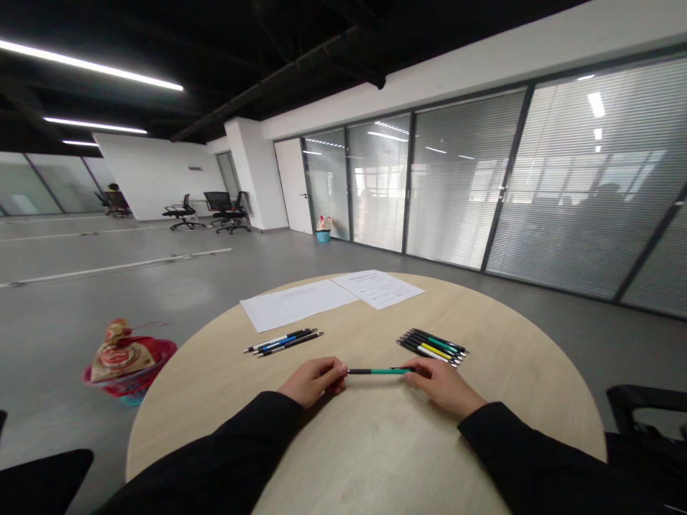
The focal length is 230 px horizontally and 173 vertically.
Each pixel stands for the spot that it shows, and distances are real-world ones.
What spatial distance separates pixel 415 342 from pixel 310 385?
0.841 feet

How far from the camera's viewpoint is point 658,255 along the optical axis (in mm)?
1377

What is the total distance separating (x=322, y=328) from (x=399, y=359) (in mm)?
224

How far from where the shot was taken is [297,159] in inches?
185.26

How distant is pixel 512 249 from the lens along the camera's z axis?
2.512 m

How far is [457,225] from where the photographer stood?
6194mm

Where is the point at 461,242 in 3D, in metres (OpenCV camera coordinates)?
(2.817, -0.466, 5.090)

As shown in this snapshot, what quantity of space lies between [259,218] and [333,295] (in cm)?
584.0

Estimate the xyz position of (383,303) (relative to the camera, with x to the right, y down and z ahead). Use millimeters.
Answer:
(124, 190, 691)

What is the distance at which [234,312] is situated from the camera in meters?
0.689

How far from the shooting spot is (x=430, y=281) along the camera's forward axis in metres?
0.878

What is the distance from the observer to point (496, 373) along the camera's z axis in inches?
15.85

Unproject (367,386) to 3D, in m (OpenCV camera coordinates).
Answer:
(0.045, 0.312, 0.414)

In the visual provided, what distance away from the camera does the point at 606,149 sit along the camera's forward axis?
492.1 cm

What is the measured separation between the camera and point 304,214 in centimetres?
529.6
